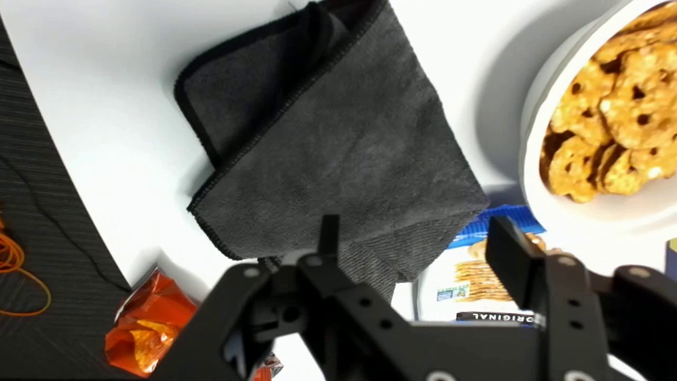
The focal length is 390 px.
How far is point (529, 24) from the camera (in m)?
0.223
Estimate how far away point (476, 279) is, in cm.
27.7
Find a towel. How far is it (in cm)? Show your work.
Location: (338, 153)
Edges: (198, 223), (442, 107)
Span in pixels = √((442 − 198)² + (223 − 107)²) = 270 px
True span ≈ 16.6 cm
Distance = focal length × true span ÷ span in pixels = 390 × 16.6 ÷ 270 = 24.0 cm
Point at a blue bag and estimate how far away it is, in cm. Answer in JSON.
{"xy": [470, 272], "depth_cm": 27.5}
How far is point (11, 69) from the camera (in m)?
0.928
